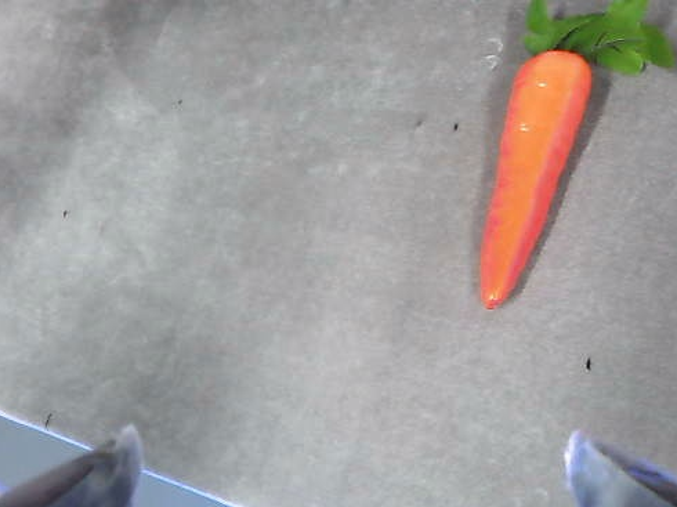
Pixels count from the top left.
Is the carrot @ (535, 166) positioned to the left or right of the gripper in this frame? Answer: right
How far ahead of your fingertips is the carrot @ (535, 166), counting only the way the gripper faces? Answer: 0.216 metres
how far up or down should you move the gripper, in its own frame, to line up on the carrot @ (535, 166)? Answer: up 0.034 metres
